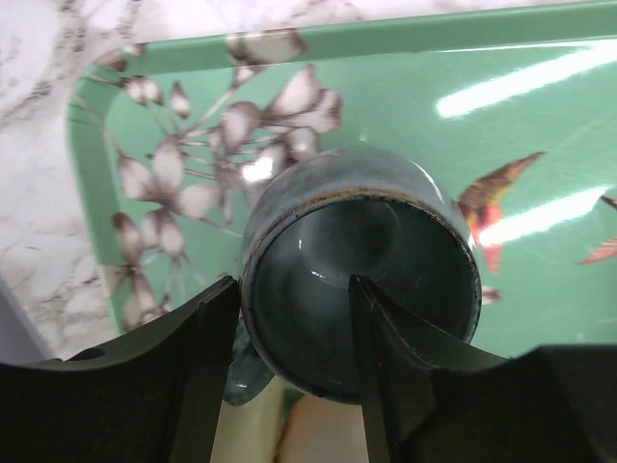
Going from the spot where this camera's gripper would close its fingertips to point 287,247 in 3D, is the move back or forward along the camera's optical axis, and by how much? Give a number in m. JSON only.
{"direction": "forward", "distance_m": 0.034}

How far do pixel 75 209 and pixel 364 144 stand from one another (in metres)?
0.168

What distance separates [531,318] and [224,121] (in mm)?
205

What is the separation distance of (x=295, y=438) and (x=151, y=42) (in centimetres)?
21.0

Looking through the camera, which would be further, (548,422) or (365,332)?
(365,332)

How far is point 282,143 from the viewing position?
19.6 cm

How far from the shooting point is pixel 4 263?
228mm

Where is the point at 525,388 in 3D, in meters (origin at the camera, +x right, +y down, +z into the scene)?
(0.020, 0.014, 0.036)

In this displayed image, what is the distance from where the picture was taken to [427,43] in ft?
0.583

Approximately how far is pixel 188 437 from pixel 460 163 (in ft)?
0.568

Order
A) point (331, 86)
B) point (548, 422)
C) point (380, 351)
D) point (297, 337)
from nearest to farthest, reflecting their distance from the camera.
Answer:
point (548, 422), point (380, 351), point (297, 337), point (331, 86)

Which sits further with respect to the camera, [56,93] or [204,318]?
[56,93]

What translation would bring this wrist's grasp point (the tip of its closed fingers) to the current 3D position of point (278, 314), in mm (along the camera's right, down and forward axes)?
(-7, 14, 9)

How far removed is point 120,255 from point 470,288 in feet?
0.603

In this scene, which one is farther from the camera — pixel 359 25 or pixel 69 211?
pixel 69 211

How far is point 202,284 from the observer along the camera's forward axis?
0.222m

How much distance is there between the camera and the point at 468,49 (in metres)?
0.179

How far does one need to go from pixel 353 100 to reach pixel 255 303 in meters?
0.112

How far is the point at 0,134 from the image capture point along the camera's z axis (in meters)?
0.205

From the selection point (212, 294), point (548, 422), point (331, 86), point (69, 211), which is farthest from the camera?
point (69, 211)

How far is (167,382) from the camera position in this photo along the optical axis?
0.238 feet

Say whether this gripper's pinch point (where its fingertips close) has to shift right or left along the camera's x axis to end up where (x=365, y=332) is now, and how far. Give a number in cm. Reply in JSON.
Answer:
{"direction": "right", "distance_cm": 2.3}

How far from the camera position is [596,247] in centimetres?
20.5

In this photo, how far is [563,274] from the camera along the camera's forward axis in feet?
0.688

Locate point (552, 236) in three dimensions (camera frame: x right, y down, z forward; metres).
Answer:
(0.131, 0.000, 0.204)

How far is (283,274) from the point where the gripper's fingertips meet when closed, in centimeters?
2.8

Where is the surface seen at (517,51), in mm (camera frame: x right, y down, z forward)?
(98, -88, 179)
